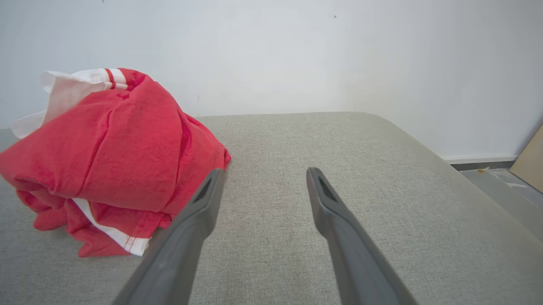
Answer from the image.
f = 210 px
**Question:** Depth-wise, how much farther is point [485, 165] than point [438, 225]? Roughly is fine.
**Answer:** about 59 centimeters

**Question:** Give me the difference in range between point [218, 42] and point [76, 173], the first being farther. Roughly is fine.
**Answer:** about 41 centimeters

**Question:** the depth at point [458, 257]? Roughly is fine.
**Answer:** about 20 centimeters

